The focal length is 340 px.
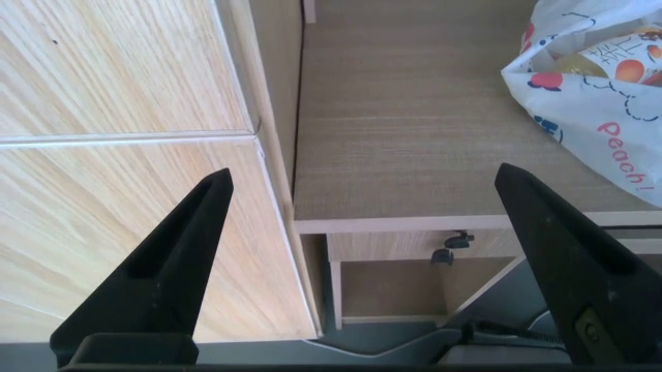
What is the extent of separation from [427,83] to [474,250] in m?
0.217

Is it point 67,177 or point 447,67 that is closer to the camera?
point 67,177

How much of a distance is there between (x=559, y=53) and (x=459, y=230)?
21.6 cm

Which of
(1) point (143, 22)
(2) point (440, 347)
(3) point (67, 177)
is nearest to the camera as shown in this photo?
(1) point (143, 22)

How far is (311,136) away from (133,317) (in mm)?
320

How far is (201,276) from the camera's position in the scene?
0.101 metres

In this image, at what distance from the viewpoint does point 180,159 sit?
0.825ft

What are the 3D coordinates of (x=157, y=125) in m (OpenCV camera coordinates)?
(-0.114, -0.045, 0.222)

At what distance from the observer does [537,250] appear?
102mm

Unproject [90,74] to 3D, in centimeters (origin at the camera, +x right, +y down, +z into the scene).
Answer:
(-13.5, -6.7, 18.9)

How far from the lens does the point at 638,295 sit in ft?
0.238

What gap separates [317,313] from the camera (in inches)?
26.80

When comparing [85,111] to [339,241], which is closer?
[85,111]

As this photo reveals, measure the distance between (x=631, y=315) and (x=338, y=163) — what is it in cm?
29.9

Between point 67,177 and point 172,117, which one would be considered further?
point 67,177

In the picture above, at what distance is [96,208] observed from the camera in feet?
0.995

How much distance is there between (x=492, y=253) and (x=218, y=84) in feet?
1.310

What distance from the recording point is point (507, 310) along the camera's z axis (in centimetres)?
94.8

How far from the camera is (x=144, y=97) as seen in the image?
20.3 centimetres

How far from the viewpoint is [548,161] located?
35.8 centimetres

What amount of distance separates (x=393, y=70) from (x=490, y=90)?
0.400ft

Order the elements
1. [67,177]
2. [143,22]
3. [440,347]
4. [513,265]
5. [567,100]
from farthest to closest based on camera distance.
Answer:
1. [440,347]
2. [513,265]
3. [567,100]
4. [67,177]
5. [143,22]

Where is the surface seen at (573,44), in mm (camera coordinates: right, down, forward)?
(254, -158, 356)
